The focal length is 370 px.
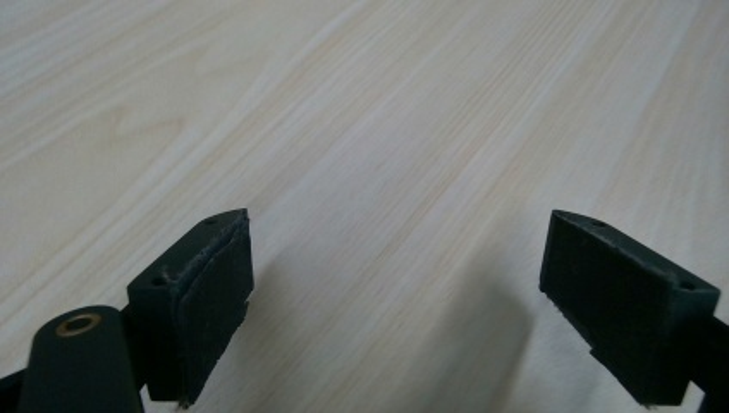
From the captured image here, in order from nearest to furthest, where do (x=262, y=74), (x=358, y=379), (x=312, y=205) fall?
(x=358, y=379) → (x=312, y=205) → (x=262, y=74)

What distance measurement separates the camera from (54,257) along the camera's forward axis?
10.8 cm

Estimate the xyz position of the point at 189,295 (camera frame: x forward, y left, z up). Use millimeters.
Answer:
(63, 30, -15)

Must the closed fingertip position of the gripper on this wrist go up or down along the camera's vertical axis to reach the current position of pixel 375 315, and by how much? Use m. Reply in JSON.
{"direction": "down", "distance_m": 0.023}

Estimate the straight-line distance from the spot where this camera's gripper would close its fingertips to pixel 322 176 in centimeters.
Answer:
3.1

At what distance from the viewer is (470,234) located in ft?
0.382

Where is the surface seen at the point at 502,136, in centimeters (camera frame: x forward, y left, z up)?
(13.3, -4.9, 2.5)

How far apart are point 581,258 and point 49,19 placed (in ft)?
0.684

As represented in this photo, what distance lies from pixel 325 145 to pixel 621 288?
0.305 feet

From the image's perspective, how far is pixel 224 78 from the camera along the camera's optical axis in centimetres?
14.1

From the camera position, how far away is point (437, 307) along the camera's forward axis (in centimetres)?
10.7

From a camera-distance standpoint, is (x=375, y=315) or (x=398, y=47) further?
(x=398, y=47)

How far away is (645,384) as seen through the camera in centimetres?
6.5

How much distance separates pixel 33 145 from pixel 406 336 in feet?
0.451

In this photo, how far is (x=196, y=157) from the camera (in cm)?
12.5

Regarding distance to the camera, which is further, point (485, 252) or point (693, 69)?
point (693, 69)

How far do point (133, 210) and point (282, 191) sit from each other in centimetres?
4.6

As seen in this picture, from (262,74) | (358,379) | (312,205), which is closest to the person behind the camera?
(358,379)

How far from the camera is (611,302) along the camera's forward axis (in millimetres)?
72

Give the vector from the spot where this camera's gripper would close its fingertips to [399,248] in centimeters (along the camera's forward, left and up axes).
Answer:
(0.0, -0.1, -0.5)

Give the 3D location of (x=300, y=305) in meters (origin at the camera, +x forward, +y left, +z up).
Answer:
(0.105, 0.018, -0.028)

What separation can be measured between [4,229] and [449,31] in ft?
0.561

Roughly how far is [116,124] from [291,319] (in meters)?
0.093

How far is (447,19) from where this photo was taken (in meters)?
0.160

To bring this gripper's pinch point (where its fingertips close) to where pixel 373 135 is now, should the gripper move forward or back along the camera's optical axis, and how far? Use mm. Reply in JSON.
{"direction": "forward", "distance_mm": 18}

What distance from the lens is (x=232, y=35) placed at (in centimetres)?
15.1
